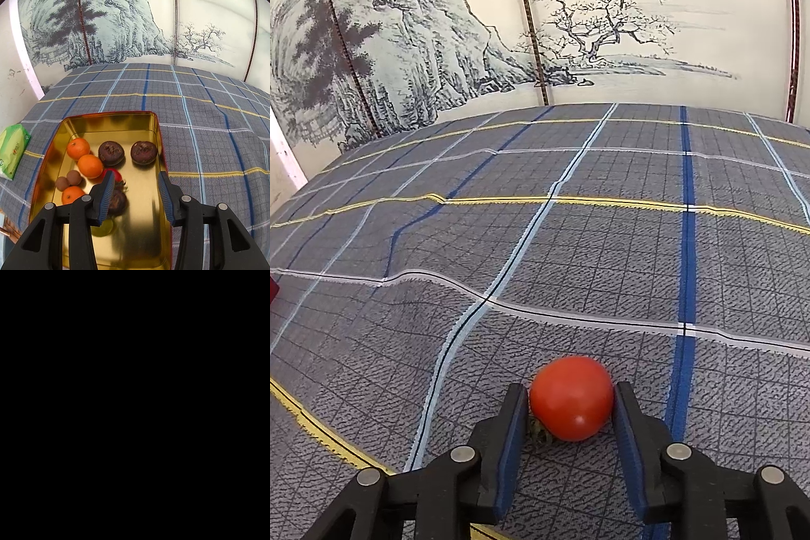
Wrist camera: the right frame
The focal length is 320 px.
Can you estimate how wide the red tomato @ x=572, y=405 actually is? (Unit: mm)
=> roughly 30 millimeters
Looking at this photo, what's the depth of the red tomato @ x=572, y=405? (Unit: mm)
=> roughly 103 millimeters
